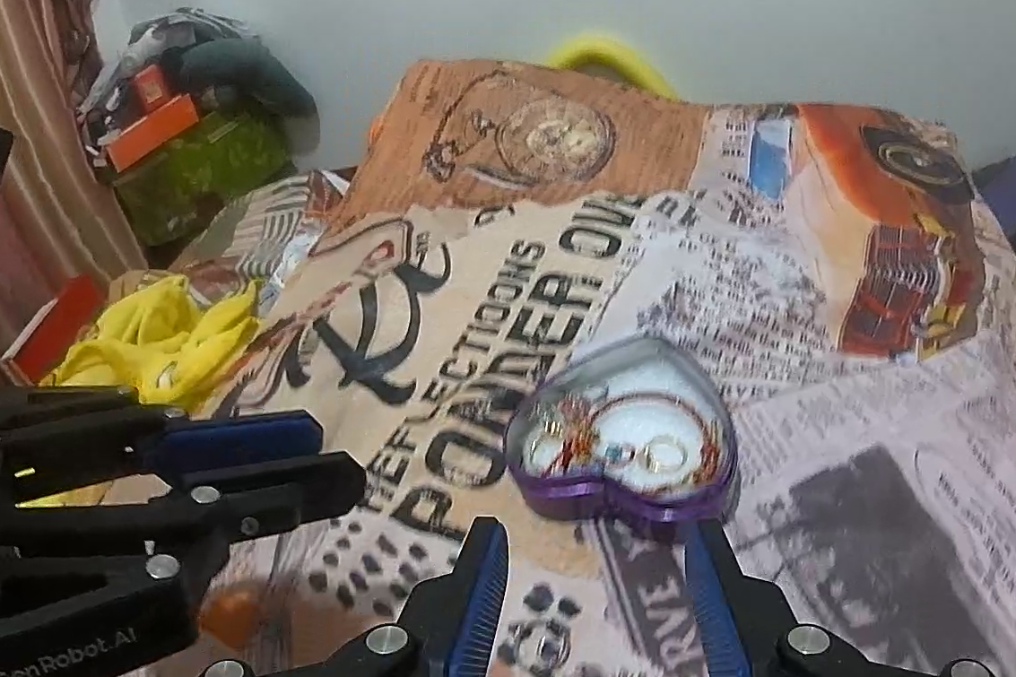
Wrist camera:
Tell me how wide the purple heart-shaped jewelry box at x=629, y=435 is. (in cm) Maybe 9.6 cm.
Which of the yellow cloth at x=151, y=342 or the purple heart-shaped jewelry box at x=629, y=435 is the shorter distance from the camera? That would be the purple heart-shaped jewelry box.
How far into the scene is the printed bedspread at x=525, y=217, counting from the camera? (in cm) 38.5 cm, roughly.
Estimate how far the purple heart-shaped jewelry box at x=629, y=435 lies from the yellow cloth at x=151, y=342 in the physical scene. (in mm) Estimated: 618 mm.
